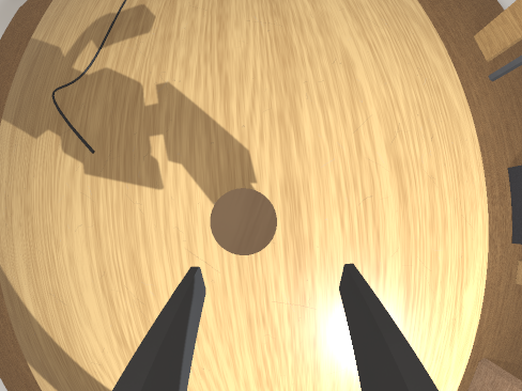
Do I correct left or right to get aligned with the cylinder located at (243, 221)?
Left
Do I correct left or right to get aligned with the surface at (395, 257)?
Right
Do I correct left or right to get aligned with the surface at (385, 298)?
Right
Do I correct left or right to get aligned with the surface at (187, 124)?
Left
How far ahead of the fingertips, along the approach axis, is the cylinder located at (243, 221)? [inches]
0.6 inches
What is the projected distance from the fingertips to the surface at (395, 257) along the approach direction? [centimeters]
6.3 centimeters
